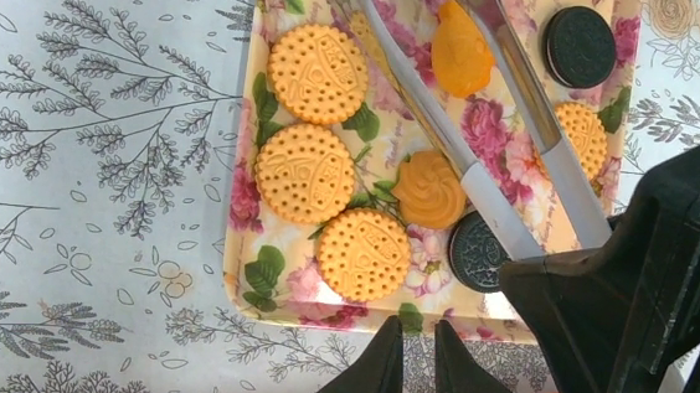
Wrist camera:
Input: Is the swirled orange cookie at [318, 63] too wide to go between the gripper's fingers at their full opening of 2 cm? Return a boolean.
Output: True
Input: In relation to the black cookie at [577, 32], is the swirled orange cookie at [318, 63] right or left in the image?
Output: left
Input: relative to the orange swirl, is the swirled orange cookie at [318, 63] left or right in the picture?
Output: left
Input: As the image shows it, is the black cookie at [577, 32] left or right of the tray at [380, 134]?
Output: right
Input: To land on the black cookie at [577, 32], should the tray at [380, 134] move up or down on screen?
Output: up
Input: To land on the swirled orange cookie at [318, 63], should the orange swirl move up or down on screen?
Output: up
